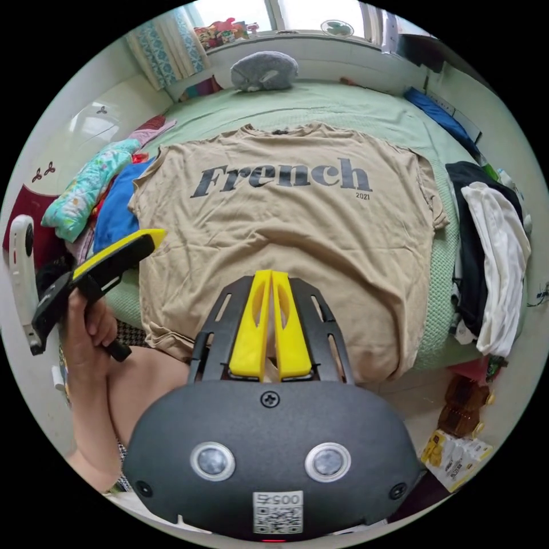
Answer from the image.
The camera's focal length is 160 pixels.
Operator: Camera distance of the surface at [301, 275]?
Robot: 217 millimeters
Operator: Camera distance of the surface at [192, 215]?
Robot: 279 millimeters
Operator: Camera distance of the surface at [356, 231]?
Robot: 215 millimeters
